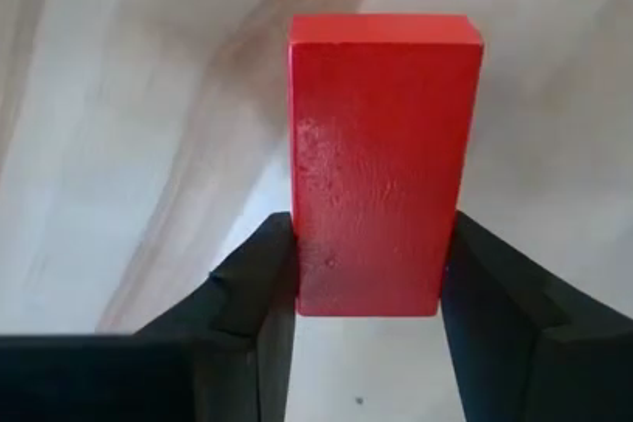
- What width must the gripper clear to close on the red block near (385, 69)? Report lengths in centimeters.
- approximately 2.9 centimeters
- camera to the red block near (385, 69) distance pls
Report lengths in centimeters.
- approximately 7.7 centimeters
